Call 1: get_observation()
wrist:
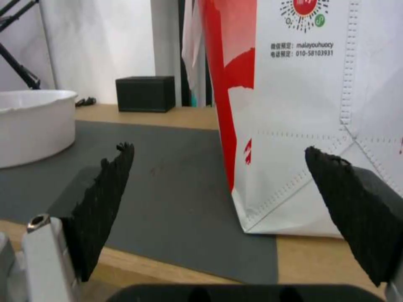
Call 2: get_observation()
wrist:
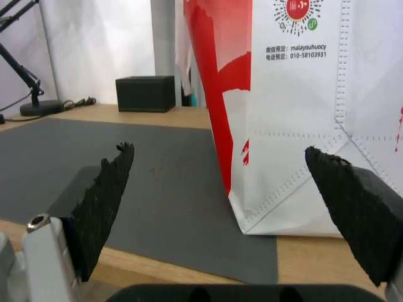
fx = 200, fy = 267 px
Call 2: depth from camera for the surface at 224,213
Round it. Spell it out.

thirty-two centimetres

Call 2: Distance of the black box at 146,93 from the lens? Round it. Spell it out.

seventy-eight centimetres

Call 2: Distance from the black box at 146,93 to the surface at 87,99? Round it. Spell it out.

thirty-seven centimetres

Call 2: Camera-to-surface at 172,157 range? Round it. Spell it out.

forty-nine centimetres

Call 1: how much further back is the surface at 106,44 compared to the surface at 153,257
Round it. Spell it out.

sixty-five centimetres

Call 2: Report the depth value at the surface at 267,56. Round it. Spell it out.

twenty-two centimetres

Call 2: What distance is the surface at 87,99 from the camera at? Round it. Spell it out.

ninety-six centimetres

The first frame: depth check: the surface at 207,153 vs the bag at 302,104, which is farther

the surface at 207,153

